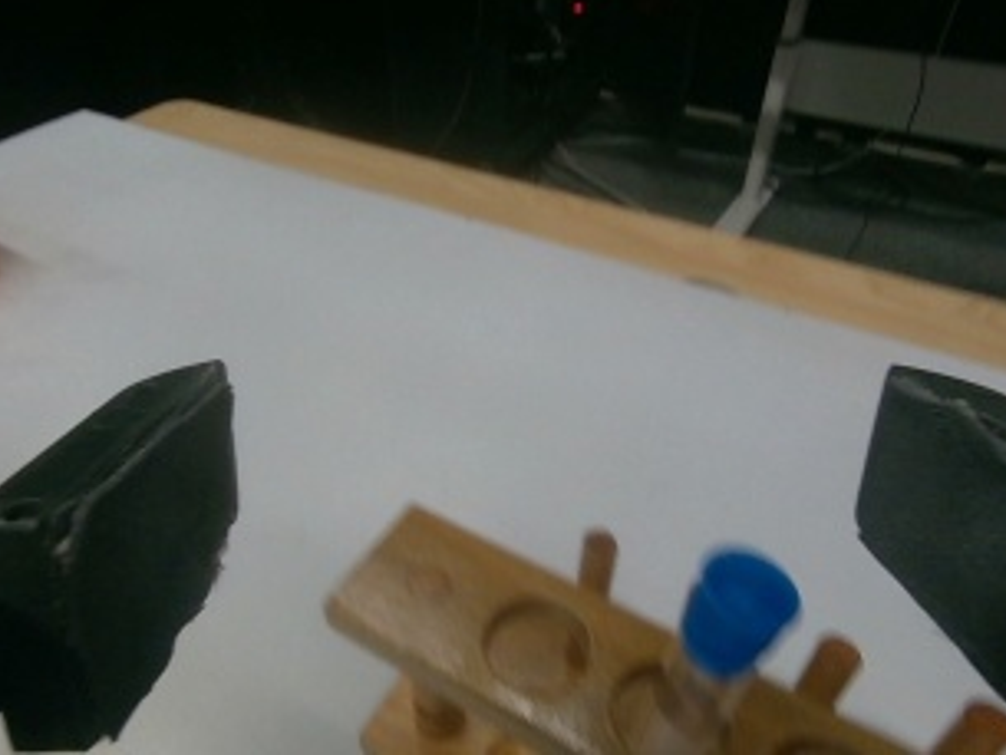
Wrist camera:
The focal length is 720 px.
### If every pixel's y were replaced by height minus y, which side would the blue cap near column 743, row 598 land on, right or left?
right

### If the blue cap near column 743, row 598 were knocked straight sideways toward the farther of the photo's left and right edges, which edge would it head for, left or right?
left

